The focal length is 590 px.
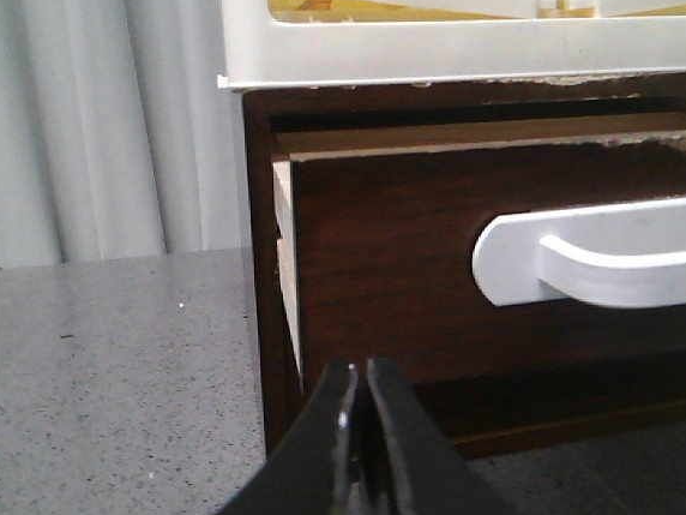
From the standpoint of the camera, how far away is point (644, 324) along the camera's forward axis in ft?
0.674

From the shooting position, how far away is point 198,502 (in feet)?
1.092

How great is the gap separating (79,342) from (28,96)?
369 mm

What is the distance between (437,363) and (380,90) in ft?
0.454

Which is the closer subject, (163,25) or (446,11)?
(446,11)

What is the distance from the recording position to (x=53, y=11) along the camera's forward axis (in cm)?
70.8

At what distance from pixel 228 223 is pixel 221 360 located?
1.187 feet

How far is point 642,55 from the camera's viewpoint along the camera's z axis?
0.298m

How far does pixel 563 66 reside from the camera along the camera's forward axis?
292 millimetres

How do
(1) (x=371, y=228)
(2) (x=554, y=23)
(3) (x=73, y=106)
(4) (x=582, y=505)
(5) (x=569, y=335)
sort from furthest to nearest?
(3) (x=73, y=106)
(4) (x=582, y=505)
(2) (x=554, y=23)
(5) (x=569, y=335)
(1) (x=371, y=228)

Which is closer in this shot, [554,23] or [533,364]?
[533,364]

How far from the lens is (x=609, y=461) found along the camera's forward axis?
34.4 cm

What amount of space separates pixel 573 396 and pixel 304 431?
298mm

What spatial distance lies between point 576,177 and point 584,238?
0.020 meters

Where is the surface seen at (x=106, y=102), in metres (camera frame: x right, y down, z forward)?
(-0.295, -0.193, 0.744)

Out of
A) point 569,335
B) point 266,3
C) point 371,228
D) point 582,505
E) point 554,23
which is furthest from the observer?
point 582,505

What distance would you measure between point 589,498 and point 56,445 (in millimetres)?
322

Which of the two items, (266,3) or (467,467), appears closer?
(467,467)

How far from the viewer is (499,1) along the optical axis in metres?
0.281

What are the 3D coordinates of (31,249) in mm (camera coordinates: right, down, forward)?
(-402, -12, 783)

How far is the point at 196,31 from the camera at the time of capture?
0.738m

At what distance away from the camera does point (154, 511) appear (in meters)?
0.328

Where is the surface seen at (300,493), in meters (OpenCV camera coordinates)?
(-0.005, 0.027, 0.070)
